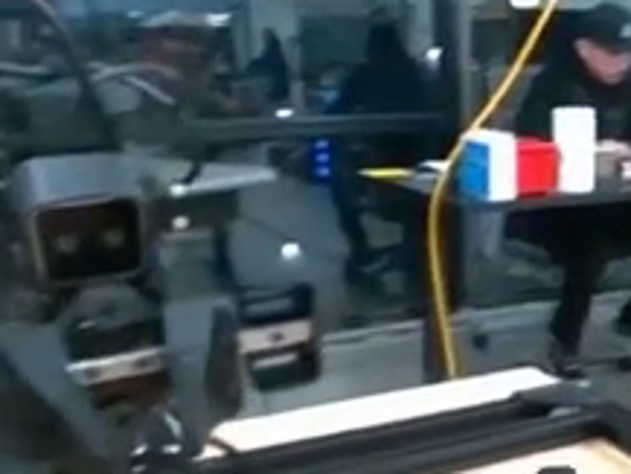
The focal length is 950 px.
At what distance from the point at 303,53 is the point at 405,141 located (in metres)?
0.509

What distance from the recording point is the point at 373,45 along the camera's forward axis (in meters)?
3.897

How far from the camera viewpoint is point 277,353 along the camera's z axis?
46.8 centimetres

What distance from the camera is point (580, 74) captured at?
311.1 cm

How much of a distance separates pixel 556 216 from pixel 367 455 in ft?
8.460

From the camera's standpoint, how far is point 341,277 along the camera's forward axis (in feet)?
13.062

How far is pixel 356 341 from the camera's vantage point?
3.890m

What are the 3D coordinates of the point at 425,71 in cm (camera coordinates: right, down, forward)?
(46.4, -67.6, 394.2)

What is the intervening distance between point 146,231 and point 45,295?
5.0 centimetres

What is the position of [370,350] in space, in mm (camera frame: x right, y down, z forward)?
(226, 447, 3768)

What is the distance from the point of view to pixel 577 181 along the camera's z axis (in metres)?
2.562

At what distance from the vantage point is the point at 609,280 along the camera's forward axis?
3.551 meters

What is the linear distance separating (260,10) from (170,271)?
11.526 ft

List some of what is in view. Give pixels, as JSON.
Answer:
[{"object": "person", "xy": [612, 138]}]

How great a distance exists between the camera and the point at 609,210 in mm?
3127
